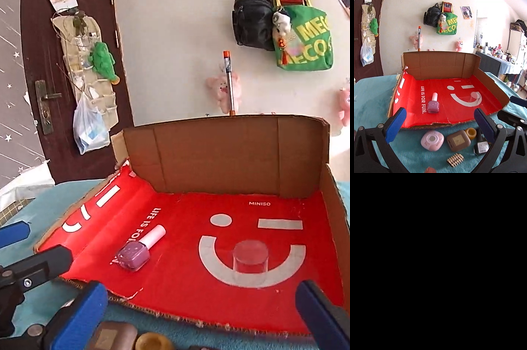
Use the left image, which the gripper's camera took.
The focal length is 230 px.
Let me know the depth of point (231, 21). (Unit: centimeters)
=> 111.4 cm
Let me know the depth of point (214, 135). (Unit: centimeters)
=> 36.4 cm
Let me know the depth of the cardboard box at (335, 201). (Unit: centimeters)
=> 20.7 cm
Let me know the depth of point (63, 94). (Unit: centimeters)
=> 100.5 cm
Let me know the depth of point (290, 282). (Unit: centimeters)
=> 19.9 cm
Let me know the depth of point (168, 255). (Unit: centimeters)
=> 28.0 cm
